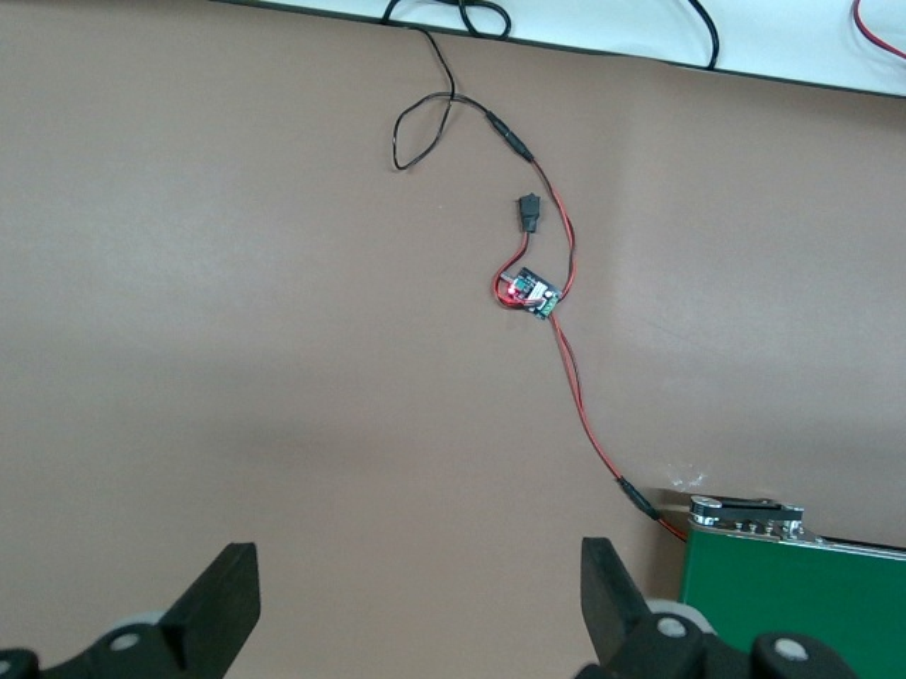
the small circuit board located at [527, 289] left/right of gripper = Right.
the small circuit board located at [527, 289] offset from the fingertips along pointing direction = 41.1 cm.
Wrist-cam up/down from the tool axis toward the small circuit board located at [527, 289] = Up.
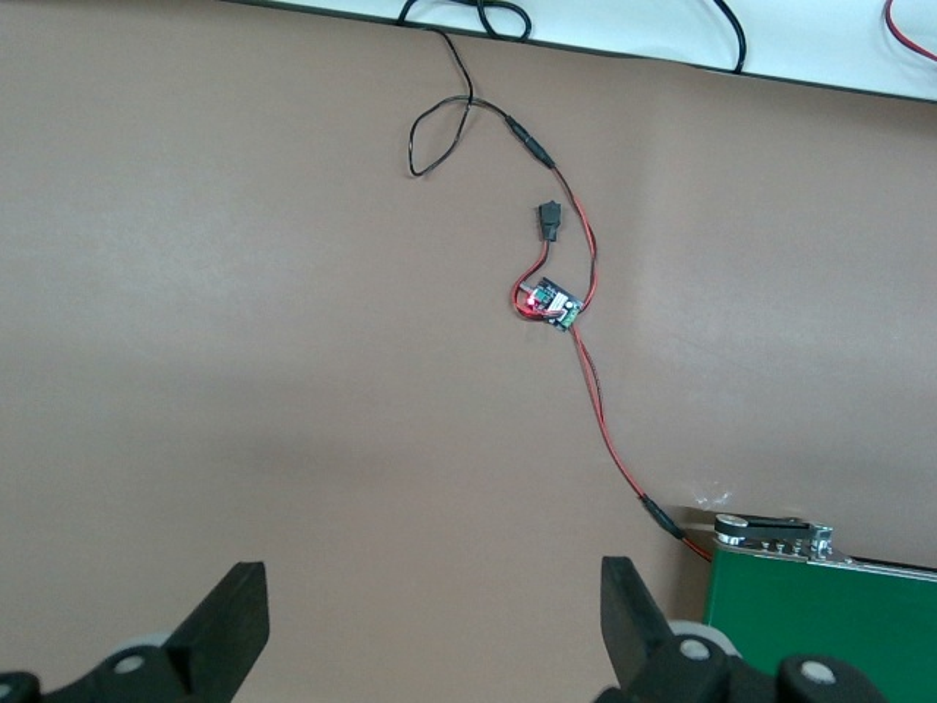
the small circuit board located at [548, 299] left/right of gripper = Right.
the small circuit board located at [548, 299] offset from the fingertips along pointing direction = 41.1 cm.
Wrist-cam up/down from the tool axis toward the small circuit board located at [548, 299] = Up.
